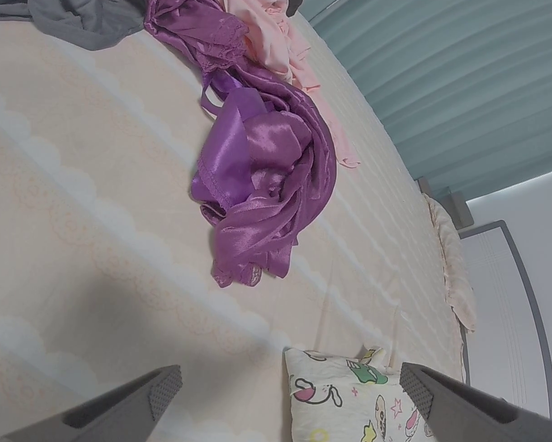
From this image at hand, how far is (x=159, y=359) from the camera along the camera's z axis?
0.341ft

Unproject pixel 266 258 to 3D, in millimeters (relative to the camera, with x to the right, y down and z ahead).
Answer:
(-7, 26, 165)

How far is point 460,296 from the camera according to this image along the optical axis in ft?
2.660

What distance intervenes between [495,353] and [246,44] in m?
1.488

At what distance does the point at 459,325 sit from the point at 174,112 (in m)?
1.430

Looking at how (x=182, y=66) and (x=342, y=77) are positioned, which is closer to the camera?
(x=182, y=66)

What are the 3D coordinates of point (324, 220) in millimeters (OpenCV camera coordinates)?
(58, -1, 281)

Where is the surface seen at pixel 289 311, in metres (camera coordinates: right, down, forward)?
(0.011, 0.075, 0.185)

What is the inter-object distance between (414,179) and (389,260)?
4.783 feet

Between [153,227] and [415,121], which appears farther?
[415,121]

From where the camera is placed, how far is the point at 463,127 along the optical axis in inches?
45.99

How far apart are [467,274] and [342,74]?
1.132 m

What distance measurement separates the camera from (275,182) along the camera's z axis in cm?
18.9

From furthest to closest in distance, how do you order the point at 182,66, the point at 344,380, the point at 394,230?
the point at 394,230 > the point at 182,66 > the point at 344,380

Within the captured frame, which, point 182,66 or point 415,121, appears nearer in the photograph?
point 182,66

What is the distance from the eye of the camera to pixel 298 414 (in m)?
0.127

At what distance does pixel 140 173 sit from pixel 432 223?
139.5cm

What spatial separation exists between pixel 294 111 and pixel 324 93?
352 mm

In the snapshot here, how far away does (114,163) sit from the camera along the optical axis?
0.129 metres

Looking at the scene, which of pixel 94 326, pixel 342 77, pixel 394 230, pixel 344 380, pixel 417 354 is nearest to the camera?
pixel 94 326

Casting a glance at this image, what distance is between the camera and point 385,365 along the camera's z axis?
0.269m

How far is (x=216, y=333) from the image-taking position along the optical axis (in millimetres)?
134

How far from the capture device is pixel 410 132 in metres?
1.313
